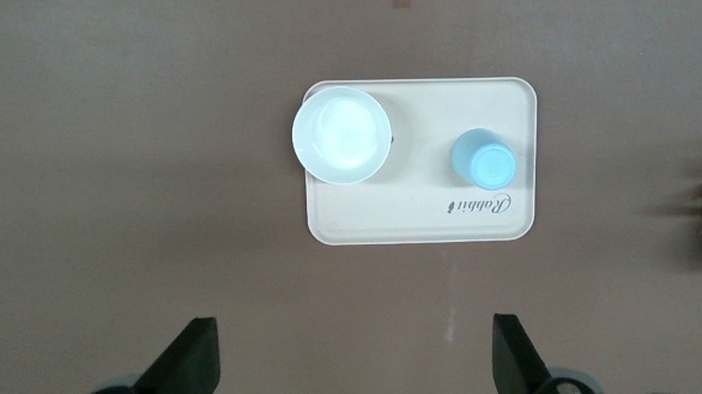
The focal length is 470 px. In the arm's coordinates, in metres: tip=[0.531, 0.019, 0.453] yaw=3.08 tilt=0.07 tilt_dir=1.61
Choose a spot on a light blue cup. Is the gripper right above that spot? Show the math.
Light blue cup: pixel (483, 161)
Where the gripper would land: (376, 146)
Gap right in the picture ≈ 0.123 m
Gap up in the picture ≈ -0.013 m
Picture right, in the arm's axes = (cos(yaw), sin(yaw)) = (cos(3.08), sin(3.08)) = (-0.998, 0.062)
Picture up, in the arm's axes = (-sin(yaw), cos(yaw)) = (-0.062, -0.998)
Move = gap right × picture right + gap up × picture up = 0.123 × (-0.998, 0.062) + (-0.013) × (-0.062, -0.998) = (-0.122, 0.021) m
New position = tip + move = (0.531, 0.019) + (-0.122, 0.021) = (0.409, 0.040) m
Length of the move = √((-0.122)² + 0.021²) = 0.124 m
Lined up (within 0.02 m)? 0.124 ≥ 0.02, so no
